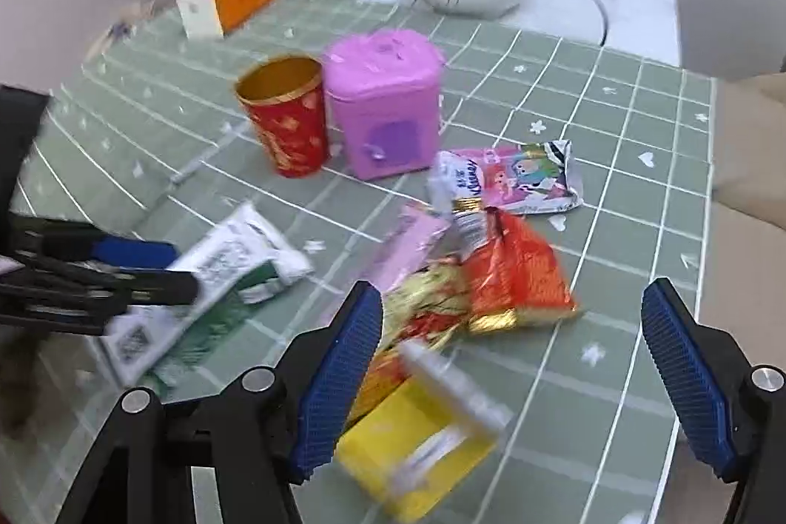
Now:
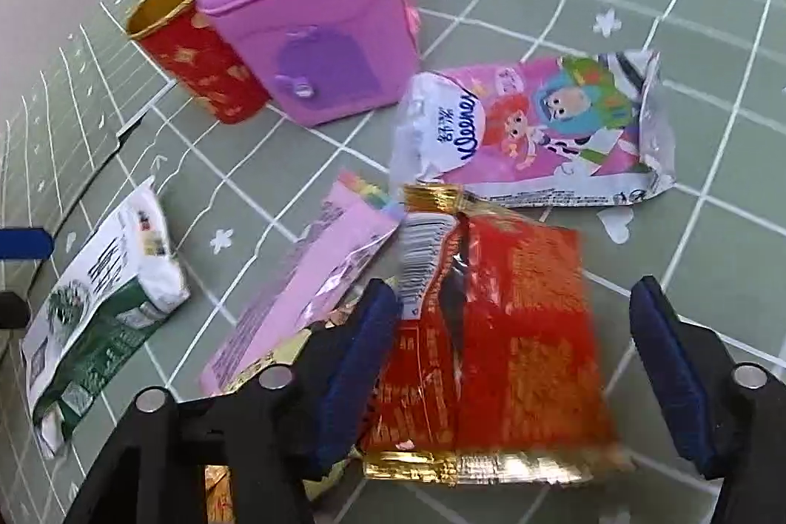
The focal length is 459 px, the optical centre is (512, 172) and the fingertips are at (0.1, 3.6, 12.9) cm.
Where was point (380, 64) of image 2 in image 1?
[424, 144]
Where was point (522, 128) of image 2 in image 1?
[504, 179]
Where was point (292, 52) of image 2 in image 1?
[379, 131]
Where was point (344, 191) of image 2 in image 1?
[411, 210]
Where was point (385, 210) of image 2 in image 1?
[441, 217]
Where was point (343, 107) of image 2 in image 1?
[397, 168]
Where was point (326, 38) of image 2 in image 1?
[401, 125]
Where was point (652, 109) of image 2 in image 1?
[569, 169]
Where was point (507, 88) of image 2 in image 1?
[490, 160]
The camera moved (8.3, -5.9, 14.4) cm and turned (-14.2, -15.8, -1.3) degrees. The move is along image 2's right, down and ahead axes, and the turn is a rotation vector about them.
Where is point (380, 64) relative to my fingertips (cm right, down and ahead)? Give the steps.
Same point in image 1: (424, 144)
Lens distortion: small
Corrected for the turn = (424, 144) rotated by (14.2, 15.8, 1.3) degrees = (553, 26)
Disparity in x = 553 - 380 = 173 px
Pixels from centre = 553 - 512 = 41 px
Depth = (focal length · move right - pixels from centre · move ahead) / disparity = (459 · 8.3 - 41 · 14.4) / 173 = (3809.7 - 590.4) / 173 = 3219.3 / 173 = 18.6 cm
Right of the camera ≈ -5.6 cm
Down from the camera ≈ -4.6 cm
From the fingertips = (right, down, depth) - fingertips = (-5.6, -4.6, 18.6) - (0.1, 3.6, 12.9) = (-5.7, -8.2, 5.7) cm
Between the fingers? no
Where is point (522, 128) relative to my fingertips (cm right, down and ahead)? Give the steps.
Same point in image 1: (504, 179)
Lens distortion: small
Corrected for the turn = (504, 179) rotated by (14.2, 15.8, 1.3) degrees = (637, 62)
Disparity in x = 637 - 522 = 115 px
Pixels from centre = 637 - 512 = 125 px
Depth = (focal length · move right - pixels from centre · move ahead) / disparity = (459 · 8.3 - 125 · 14.4) / 115 = (3809.7 - 1800) / 115 = 2009.7 / 115 = 17.5 cm
Right of the camera = (x - centre x) · depth / focal length = (522 - 512) · 17.5 / 459 = 0.4 cm
Down from the camera = (y - centre y) · depth / focal length = (128 - 172) · 17.5 / 459 = -1.7 cm
From the fingertips = (right, down, depth) - fingertips = (0.4, -1.7, 17.5) - (0.1, 3.6, 12.9) = (0.3, -5.3, 4.6) cm
Between the fingers? no
